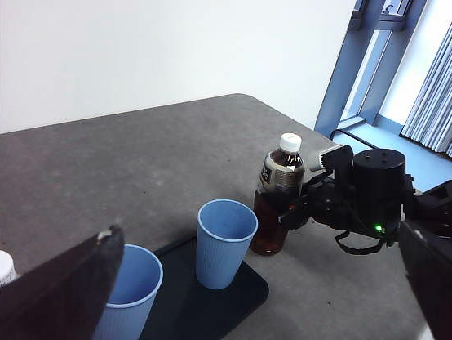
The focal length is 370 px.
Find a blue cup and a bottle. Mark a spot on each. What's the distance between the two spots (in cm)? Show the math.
Blue cup: pixel (228, 225), depth ~ 55.1 cm
Bottle: pixel (281, 181), depth ~ 55.7 cm
Gap across the image ~ 10.2 cm
Depth gap = 55.7 - 55.1 = 0.6 cm
Straight-line distance = sqrt(gap across the image**2 + depth gap**2) = sqrt(10.2**2 + 0.6**2) = 10.2 cm
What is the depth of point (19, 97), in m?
0.726
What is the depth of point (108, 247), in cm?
11.1
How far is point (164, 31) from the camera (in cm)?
91.0
